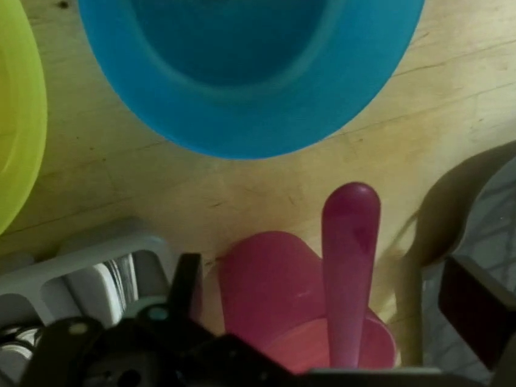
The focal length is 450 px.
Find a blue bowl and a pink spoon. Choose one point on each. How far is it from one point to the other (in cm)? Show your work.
Blue bowl: at (245, 130), depth ≈ 18.4 cm
Pink spoon: at (351, 262), depth ≈ 16.0 cm
Gap in the image plane ≈ 6.4 cm
Depth gap = 18.4 - 16.0 = 2.4 cm
Total distance = sqrt(gap in the image plane^2 + depth gap^2) = sqrt(6.4^2 + 2.4^2) = 6.8 cm
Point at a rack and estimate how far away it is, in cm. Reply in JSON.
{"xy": [513, 225], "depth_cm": 26.7}
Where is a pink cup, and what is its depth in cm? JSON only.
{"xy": [267, 280], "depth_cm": 21.6}
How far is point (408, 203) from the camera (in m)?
0.272
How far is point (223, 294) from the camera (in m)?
0.243
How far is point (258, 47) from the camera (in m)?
0.199
